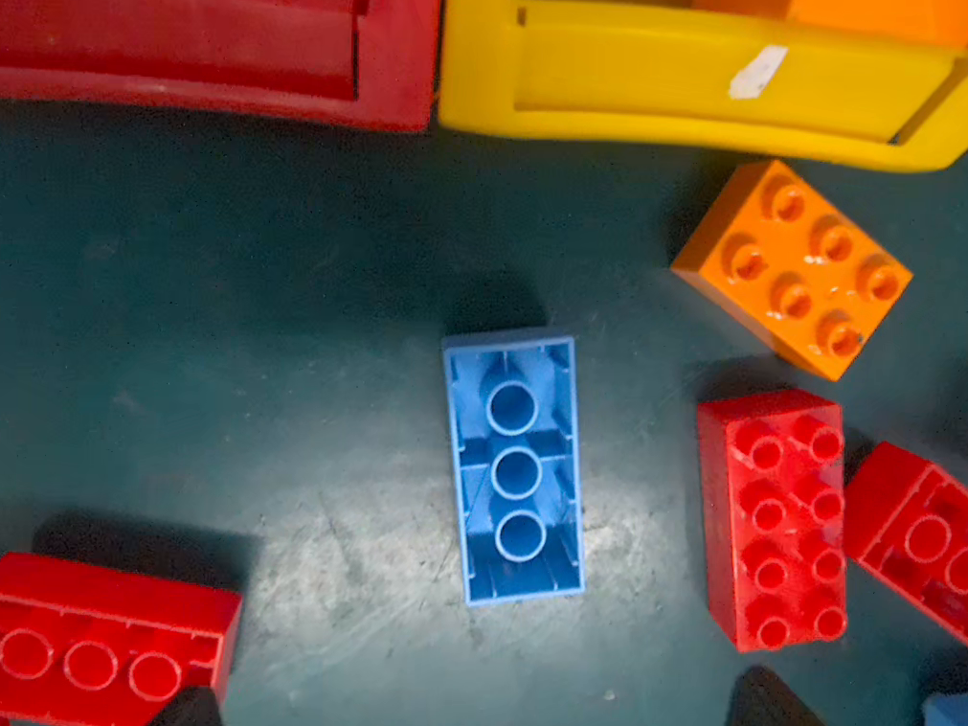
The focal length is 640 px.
The side-to-side move that centers the gripper on the blue brick at (515,470) is 15 mm to the right.
The side-to-side move that centers the gripper on the orange brick at (790,264) is 86 mm to the right.
The side-to-side move that centers the gripper on the red bin at (113,36) is 67 mm to the left.
The side-to-side move that centers the gripper on the long red brick at (776,518) is 86 mm to the right.
The side-to-side move that centers the gripper on the square red brick at (943,544) is 135 mm to the right.
